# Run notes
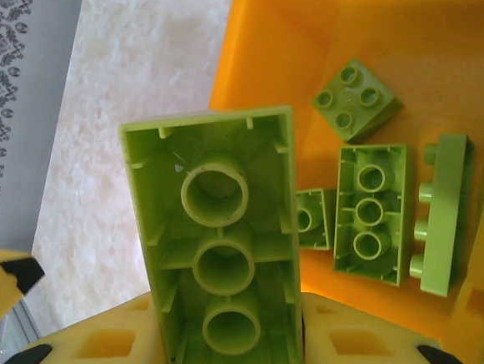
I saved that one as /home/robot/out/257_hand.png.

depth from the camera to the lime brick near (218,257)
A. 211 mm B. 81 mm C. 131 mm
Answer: B
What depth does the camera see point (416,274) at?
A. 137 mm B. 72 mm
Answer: A
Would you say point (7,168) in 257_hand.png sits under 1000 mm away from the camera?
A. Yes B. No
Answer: A
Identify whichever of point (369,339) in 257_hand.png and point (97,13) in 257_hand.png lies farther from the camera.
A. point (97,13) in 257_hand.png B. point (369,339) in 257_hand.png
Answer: A
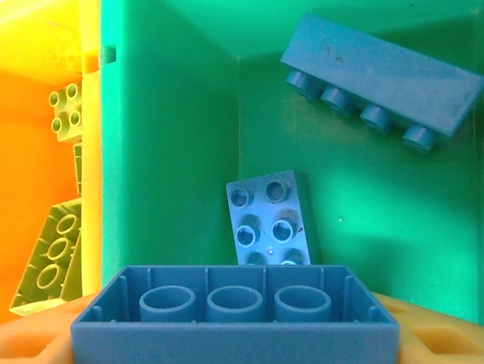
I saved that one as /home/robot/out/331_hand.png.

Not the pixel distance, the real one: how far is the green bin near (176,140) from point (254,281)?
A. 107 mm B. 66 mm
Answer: B
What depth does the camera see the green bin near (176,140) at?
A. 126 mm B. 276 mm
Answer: A
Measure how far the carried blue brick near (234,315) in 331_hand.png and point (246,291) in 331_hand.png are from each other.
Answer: 9 mm.
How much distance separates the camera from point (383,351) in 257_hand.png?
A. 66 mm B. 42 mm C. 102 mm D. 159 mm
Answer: A
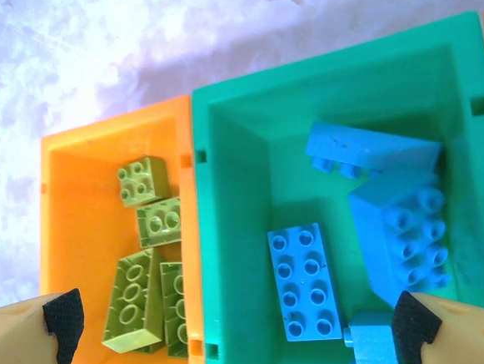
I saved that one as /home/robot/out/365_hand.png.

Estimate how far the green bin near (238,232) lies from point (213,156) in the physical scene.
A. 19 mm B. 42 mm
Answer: B
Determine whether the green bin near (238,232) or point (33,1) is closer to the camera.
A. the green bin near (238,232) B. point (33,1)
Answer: A
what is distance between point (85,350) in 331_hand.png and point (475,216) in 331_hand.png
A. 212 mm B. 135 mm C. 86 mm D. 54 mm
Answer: B
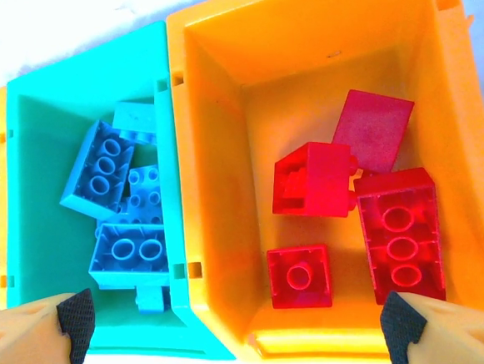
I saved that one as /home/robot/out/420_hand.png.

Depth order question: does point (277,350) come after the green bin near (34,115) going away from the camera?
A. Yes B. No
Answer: B
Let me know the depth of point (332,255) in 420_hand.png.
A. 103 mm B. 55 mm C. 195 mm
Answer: C
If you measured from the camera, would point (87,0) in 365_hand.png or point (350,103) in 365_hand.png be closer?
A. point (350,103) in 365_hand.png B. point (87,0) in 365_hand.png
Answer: A
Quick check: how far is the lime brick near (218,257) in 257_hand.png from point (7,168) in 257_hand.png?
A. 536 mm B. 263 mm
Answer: A
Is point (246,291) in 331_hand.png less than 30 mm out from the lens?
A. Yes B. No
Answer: B
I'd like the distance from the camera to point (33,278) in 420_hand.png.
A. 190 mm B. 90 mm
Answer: A
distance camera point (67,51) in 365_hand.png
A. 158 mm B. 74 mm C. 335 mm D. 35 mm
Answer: C
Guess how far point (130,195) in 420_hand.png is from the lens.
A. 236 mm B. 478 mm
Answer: A
